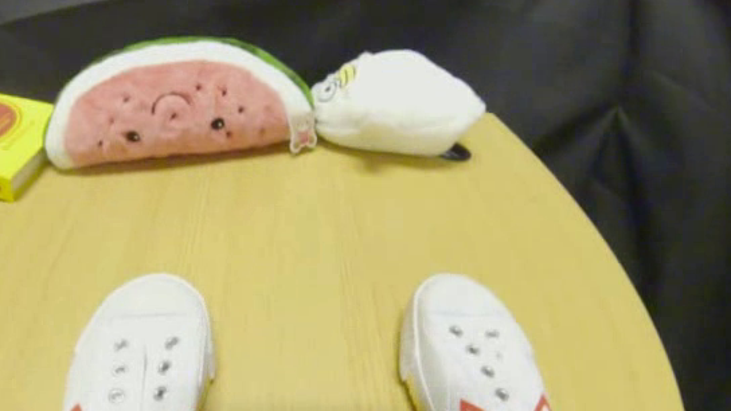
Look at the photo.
**Now determine: the surface at (508, 258) or the surface at (480, 382), which is farther from the camera?**
The surface at (508, 258)

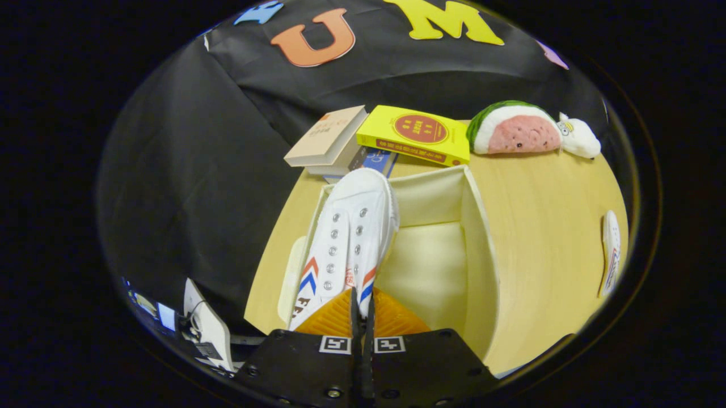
**Now determine: the surface at (512, 145) or the surface at (264, 152), which is farther from the camera?**
The surface at (264, 152)

